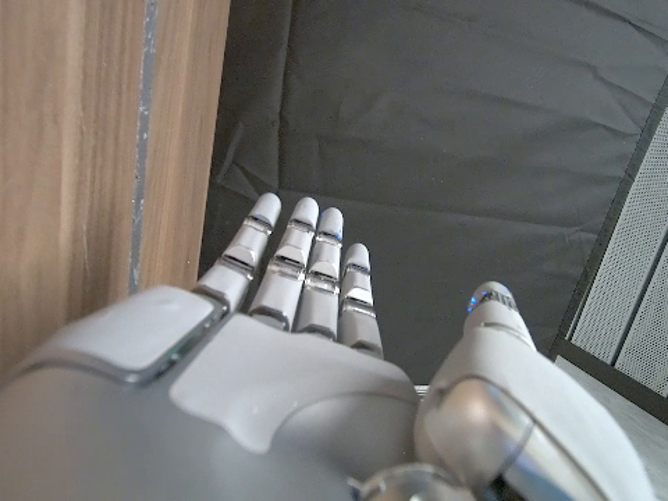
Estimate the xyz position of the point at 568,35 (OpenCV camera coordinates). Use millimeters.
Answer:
(436, -368, 564)

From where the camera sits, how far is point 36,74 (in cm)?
13.2

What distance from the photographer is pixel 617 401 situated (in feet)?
3.536

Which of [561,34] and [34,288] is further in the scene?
[561,34]

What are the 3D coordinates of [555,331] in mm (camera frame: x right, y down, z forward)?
(566, 192, 753)

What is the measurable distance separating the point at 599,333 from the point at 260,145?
151.7cm

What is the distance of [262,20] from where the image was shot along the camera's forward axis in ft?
1.563

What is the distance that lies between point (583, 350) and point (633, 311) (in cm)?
23.9

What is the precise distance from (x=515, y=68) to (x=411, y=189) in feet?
0.904

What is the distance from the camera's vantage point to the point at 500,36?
541 millimetres

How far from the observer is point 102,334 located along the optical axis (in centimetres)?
6.0

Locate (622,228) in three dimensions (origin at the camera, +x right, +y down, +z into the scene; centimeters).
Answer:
(117.9, -8.1, 120.5)

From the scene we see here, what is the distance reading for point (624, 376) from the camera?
1127 millimetres

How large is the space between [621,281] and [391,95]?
130.5 cm

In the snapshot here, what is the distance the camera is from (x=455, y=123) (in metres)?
0.566

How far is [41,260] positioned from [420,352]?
677mm

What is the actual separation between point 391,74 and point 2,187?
0.521 meters

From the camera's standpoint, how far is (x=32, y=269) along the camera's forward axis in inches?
5.73

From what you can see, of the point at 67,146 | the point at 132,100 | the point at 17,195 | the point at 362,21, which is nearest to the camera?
the point at 17,195

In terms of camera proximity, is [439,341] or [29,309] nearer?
[29,309]

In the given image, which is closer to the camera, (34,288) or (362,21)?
(34,288)

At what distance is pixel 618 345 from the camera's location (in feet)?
3.847

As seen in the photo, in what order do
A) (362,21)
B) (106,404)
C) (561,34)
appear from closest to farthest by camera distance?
(106,404)
(362,21)
(561,34)
